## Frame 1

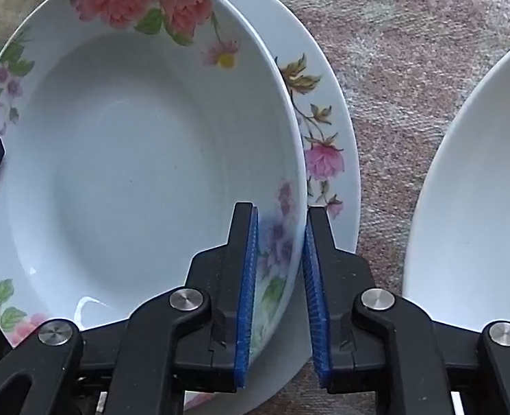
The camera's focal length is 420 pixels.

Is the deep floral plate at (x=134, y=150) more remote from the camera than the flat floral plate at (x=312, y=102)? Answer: yes
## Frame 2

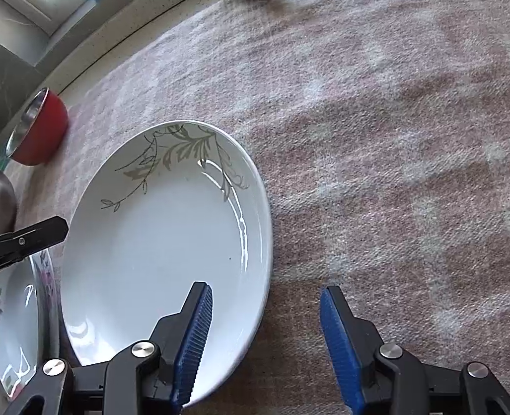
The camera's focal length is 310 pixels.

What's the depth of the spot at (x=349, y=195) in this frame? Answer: 15.7 centimeters
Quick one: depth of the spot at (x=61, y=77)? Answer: 47.7 centimeters
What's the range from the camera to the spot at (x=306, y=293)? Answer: 15.2 centimeters
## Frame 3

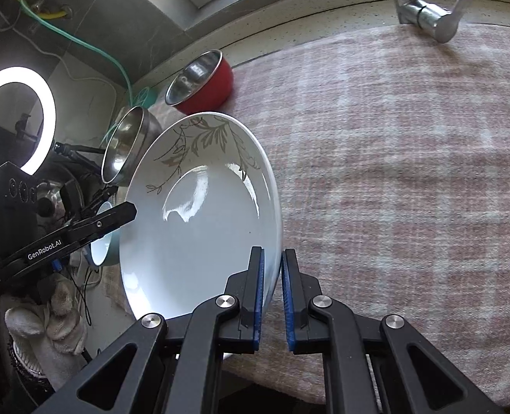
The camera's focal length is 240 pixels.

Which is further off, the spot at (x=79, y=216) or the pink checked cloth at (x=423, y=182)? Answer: the spot at (x=79, y=216)
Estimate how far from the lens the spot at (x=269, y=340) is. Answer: 20.5 centimeters
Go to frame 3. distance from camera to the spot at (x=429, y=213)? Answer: 15.3 centimeters
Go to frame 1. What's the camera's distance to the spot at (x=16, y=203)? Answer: 19.4 centimeters
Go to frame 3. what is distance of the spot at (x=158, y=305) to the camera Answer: 17.8 centimeters
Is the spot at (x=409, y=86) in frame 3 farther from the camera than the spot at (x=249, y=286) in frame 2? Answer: yes
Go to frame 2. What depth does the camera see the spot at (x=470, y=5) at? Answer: 14.9 centimeters
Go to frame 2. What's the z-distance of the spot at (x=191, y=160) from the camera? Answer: 20.1 centimeters
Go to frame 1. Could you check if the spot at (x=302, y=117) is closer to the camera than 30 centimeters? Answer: yes
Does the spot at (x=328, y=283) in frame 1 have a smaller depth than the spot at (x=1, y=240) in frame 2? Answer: yes
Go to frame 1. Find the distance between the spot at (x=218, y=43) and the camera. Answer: 13.8 centimeters
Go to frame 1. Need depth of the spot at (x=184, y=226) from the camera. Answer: 16.6 centimeters
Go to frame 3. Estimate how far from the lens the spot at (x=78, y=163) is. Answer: 48.0 centimeters
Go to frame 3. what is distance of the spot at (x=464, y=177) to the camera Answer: 13.9 centimeters
